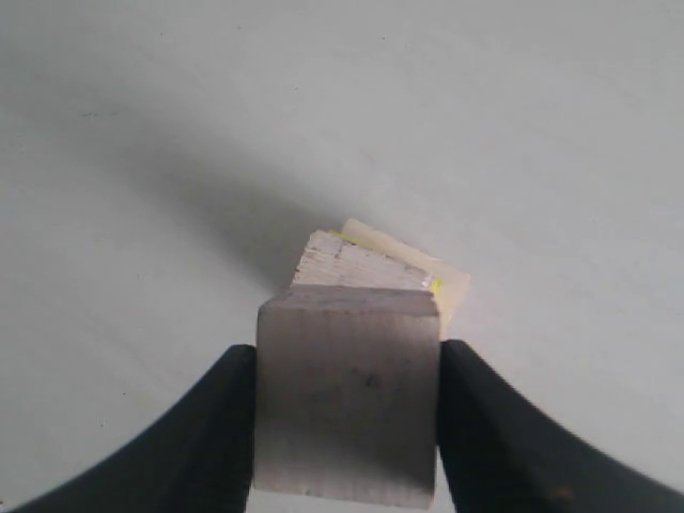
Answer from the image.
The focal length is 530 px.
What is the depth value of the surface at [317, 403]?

~4.4 inches.

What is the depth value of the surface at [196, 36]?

~17.5 inches.

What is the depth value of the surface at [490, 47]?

~15.6 inches.

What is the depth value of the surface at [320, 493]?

~4.4 inches.

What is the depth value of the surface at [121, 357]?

~16.7 inches.

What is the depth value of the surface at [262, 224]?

~16.3 inches.

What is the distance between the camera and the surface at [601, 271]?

~14.3 inches.

